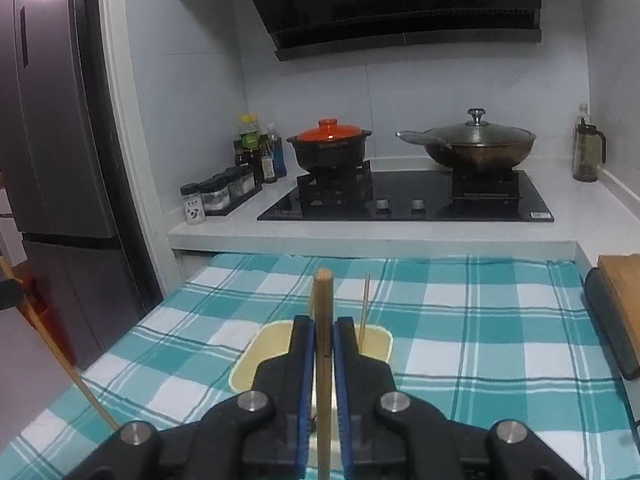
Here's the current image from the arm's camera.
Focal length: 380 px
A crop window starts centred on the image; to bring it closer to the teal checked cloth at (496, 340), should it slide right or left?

right

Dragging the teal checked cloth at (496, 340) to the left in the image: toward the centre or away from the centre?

toward the centre

